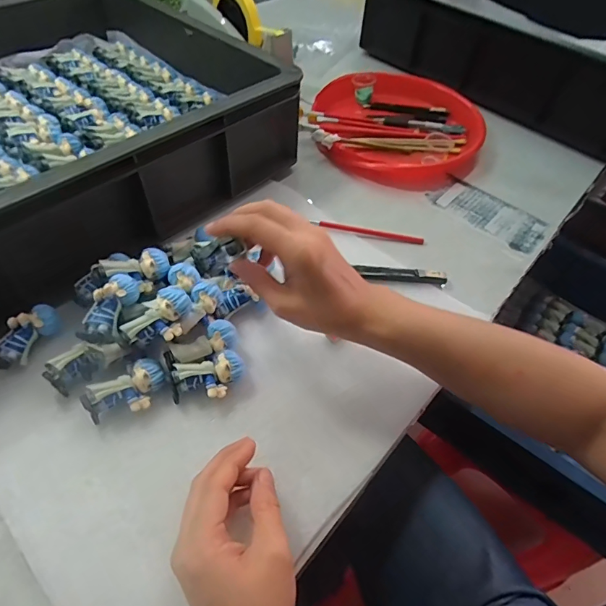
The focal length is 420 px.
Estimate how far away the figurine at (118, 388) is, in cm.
33.9
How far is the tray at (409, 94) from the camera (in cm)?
62.2
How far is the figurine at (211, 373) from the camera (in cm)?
34.9
